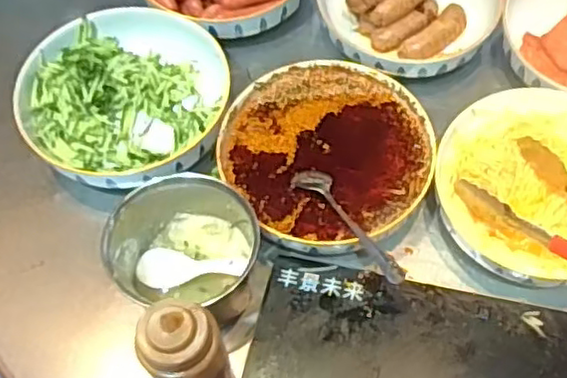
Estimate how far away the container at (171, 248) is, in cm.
65.5
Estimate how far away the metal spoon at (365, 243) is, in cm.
65.8
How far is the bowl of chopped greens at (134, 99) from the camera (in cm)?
75.1
